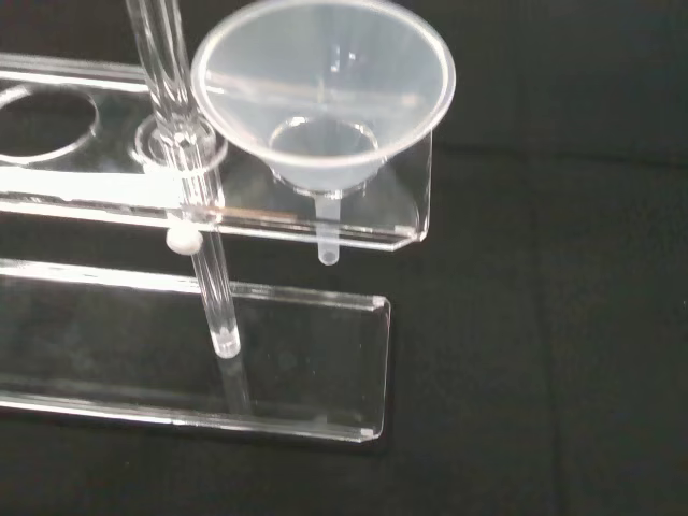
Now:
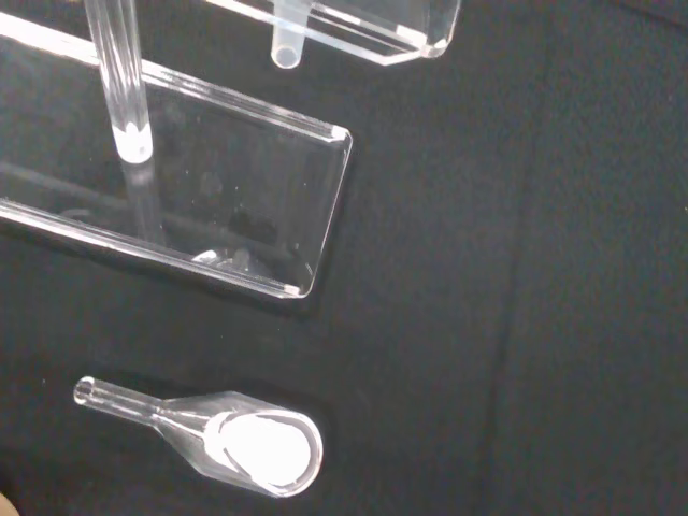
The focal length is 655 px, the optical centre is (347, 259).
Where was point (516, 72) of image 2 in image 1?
[509, 224]
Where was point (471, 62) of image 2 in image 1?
[471, 225]
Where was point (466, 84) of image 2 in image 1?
[470, 242]
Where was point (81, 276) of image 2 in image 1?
[201, 455]
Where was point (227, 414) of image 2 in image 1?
out of view
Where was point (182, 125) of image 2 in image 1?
[258, 321]
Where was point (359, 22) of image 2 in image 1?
[371, 230]
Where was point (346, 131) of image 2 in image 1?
[384, 298]
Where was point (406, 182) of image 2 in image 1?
[441, 327]
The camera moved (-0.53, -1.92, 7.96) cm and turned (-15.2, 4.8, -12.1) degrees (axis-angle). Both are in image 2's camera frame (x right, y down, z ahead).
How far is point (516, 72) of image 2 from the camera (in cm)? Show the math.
Same point in image 1: (509, 224)
Lens distortion: small
With the camera's turn undone = (509, 224) rotated by (15.2, -4.8, 12.1) degrees = (480, 77)
Disparity in x = 480 - 516 = -36 px
Pixels from centre = 480 - 347 = 133 px
Depth = (focal length · move right - pixels from centre · move ahead) / disparity = (655 · (-0.53) - 133 · 7.96) / (-36) = (-347.15 - 1058.68) / (-36) = -1405.83 / (-36) = 39.1 cm
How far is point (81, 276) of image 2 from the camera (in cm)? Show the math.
Same point in image 1: (201, 455)
Lens distortion: small
With the camera's turn undone = (201, 455) rotated by (15.2, -4.8, 12.1) degrees = (129, 239)
Disparity in x = 129 - 81 = 48 px
Pixels from centre = 129 - 347 = -218 px
Depth = (focal length · move right - pixels from centre · move ahead) / disparity = (655 · (-0.53) - (-218) · 7.96) / 48 = (-347.15 - (-1735.28)) / 48 = 1388.13 / 48 = 28.9 cm
